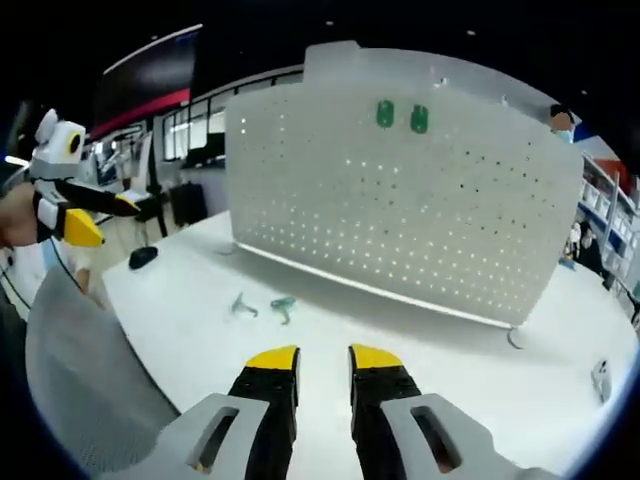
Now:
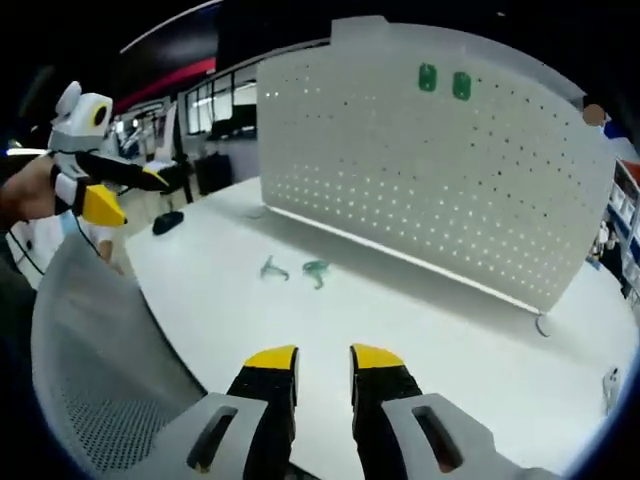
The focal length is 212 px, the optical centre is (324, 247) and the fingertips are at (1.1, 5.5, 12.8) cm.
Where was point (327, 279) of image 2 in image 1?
[294, 314]
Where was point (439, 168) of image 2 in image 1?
[400, 201]
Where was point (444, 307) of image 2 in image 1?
[411, 334]
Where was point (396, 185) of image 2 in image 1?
[358, 221]
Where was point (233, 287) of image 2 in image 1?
[206, 323]
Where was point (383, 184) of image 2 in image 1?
[345, 220]
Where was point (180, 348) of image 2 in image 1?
[160, 381]
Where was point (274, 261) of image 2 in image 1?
[244, 298]
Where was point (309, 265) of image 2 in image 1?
[276, 302]
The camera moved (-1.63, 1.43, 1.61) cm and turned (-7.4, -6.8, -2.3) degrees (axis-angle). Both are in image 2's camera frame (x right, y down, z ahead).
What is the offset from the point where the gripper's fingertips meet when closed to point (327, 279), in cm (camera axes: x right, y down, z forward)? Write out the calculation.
Match in image 1: (294, 314)
Lens distortion: small
Corrected for the turn = (294, 314) rotated by (7.4, 6.8, 2.3) degrees = (318, 284)
Shift in x = 318 - 327 = -9 px, too small to triangulate
Estimated depth ~ 32.5 cm
Right of the camera = (x - centre x) * depth / focal length = (327 - 324) * 32.5 / 212 = 0.5 cm
Down from the camera = (y - centre y) * depth / focal length = (279 - 247) * 32.5 / 212 = 4.9 cm
Offset = (right, down, depth) - fingertips = (0.5, 4.9, 32.5) - (1.1, 5.5, 12.8) = (-0.6, -0.6, 19.7) cm
If I closed now, would that point be between the fingertips? no
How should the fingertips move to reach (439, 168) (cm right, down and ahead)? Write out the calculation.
Match in image 1: (400, 201)
Lens distortion: too large to triangulate
Estimated depth ~ 26.2 cm
Right of the camera ~ 16.9 cm
Down from the camera ~ -11.6 cm
Offset = (right, down, depth) - fingertips = (16.9, -11.6, 26.2) - (1.1, 5.5, 12.8) = (15.8, -17.1, 13.4) cm
If I closed now, would that point be between the fingertips? no
